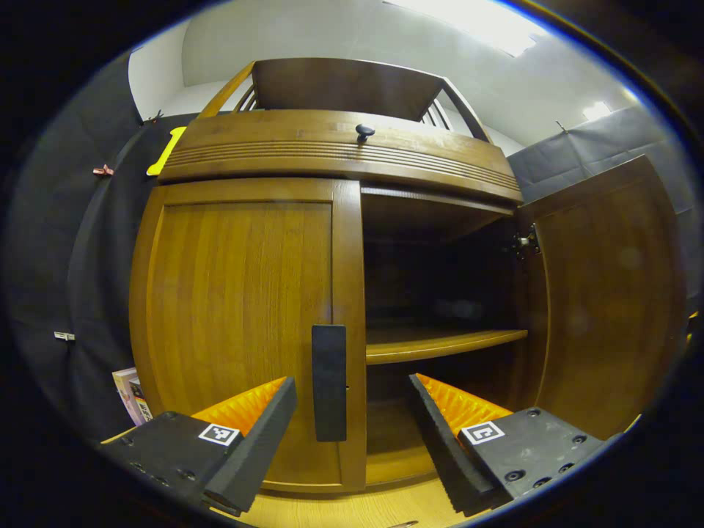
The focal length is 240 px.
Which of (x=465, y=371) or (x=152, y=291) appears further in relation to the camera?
(x=465, y=371)

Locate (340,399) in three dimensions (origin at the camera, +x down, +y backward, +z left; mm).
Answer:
(142, -184, 10)

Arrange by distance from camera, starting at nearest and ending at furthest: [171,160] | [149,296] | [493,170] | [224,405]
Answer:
1. [224,405]
2. [149,296]
3. [171,160]
4. [493,170]

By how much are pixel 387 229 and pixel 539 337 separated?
0.367m

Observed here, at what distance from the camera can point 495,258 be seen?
15.90 inches

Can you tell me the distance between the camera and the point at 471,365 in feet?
1.480

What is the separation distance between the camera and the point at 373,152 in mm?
286

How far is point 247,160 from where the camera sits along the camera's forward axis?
25.1 cm

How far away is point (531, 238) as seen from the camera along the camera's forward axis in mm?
303

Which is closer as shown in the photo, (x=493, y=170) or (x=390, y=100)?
(x=493, y=170)

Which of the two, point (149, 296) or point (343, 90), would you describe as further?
point (343, 90)

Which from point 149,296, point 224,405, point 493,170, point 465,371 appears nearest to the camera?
point 224,405

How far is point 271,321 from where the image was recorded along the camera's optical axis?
223 mm

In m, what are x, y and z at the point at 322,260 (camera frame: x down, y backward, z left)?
(-0.004, -0.245, 0.031)

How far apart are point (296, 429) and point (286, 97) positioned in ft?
3.126

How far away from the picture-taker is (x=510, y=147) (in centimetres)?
178.5

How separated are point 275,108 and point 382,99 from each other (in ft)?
1.235

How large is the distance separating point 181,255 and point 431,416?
28.2 cm

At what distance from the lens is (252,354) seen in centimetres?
21.2

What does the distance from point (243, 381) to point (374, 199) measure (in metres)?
0.301

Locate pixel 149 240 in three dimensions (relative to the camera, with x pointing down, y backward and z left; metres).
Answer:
(-0.033, -0.203, 0.242)

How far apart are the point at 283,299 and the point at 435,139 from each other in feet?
1.161

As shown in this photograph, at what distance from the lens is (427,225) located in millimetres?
426
